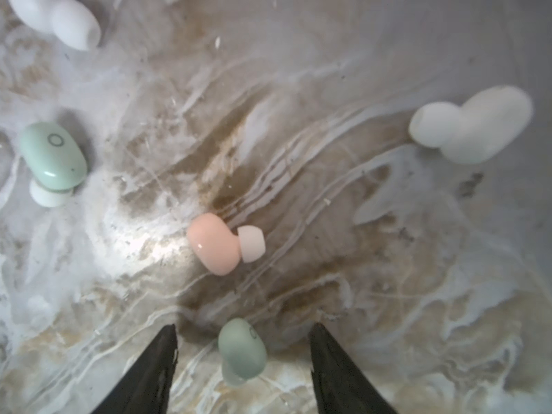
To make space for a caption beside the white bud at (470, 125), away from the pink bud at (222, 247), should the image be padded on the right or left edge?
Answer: right
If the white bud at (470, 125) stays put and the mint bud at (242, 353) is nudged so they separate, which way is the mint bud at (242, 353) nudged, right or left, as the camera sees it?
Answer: left
